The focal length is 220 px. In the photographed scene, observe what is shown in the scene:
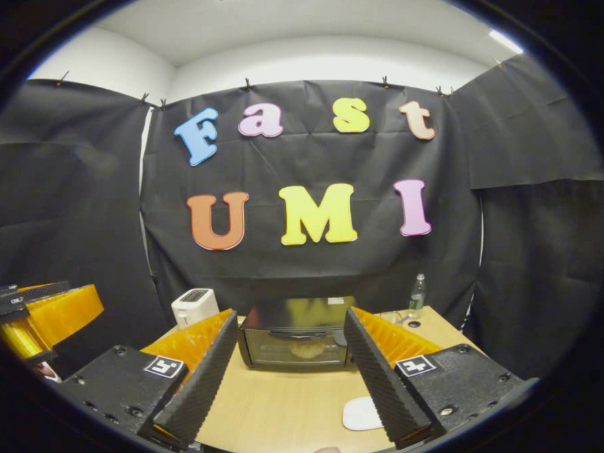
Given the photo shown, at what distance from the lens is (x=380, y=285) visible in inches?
38.55

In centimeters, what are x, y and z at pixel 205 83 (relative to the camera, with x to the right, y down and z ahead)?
(-60.9, -107.1, 100.7)

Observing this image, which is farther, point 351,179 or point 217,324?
point 351,179

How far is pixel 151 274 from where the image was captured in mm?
846

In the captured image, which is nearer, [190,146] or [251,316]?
[251,316]

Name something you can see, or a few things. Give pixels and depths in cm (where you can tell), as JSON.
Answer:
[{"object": "empty white plate", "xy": [361, 413]}, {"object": "oven", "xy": [297, 339], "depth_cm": 44.7}, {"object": "plastic bottle", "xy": [415, 293], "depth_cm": 78.8}]

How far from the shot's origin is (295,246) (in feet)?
3.283

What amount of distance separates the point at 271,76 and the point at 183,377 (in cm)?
148.7

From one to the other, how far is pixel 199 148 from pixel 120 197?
0.490 meters

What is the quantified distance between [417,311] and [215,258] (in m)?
0.966

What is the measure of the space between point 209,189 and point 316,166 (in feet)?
1.758

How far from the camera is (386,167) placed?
0.990 meters

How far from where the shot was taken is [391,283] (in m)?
0.979

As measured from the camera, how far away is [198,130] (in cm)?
93.3

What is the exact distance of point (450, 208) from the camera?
955 millimetres

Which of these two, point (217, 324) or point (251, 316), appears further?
point (251, 316)

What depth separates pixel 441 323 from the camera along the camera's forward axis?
0.651m

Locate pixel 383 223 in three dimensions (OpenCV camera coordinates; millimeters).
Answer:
(393, -19, 989)
